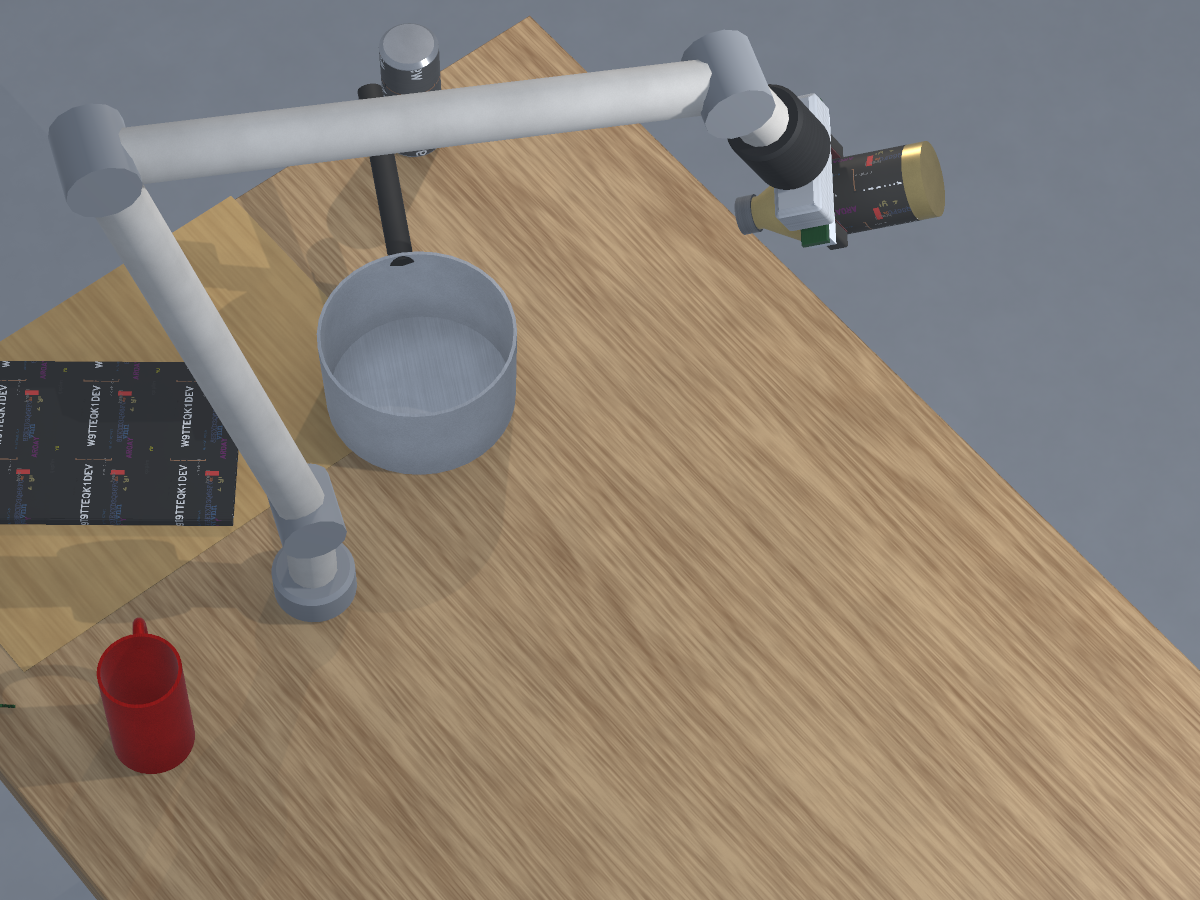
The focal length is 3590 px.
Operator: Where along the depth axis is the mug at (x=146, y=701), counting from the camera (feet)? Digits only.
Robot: 9.7
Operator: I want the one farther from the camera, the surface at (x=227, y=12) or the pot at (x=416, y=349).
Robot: surface at (x=227, y=12)
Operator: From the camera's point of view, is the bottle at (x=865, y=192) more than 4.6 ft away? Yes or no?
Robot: yes
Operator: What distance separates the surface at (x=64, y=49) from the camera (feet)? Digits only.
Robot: 14.0
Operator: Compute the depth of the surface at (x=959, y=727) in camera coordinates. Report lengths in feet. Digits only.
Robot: 9.7
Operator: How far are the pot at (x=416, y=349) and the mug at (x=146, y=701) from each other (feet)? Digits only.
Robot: 1.3
